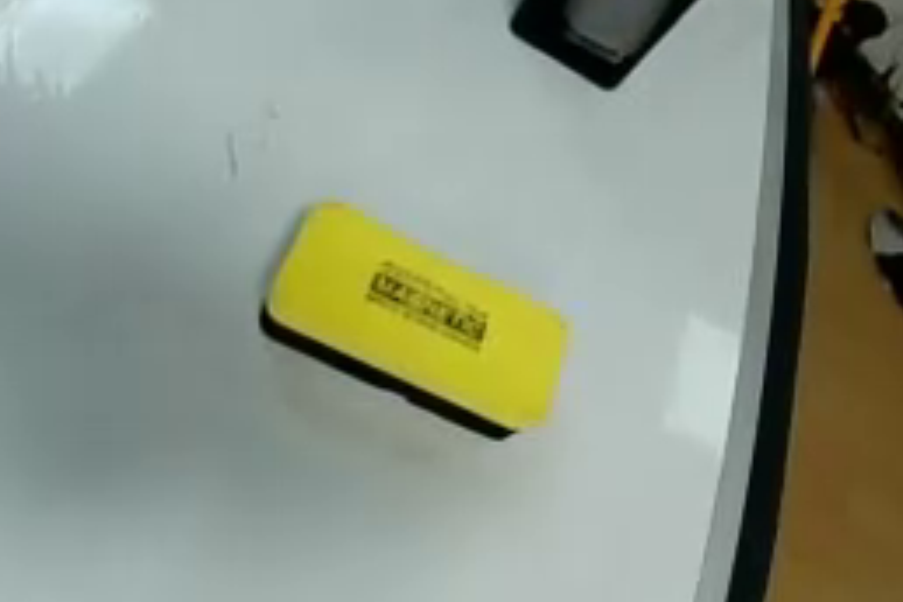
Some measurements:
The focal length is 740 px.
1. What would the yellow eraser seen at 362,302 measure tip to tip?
About 4.2 inches
